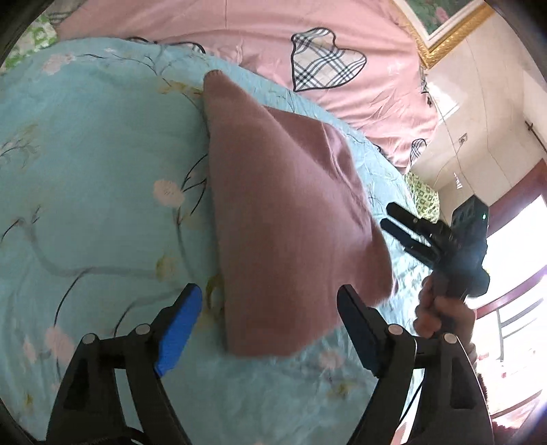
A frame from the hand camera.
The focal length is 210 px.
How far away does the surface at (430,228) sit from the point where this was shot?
roughly 6.8in

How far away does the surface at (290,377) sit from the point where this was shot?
roughly 6.6in

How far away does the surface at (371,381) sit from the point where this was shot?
roughly 8.1in

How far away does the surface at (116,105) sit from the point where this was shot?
roughly 6.4in

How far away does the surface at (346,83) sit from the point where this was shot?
roughly 16.7in

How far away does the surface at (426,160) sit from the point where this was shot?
roughly 43.6in

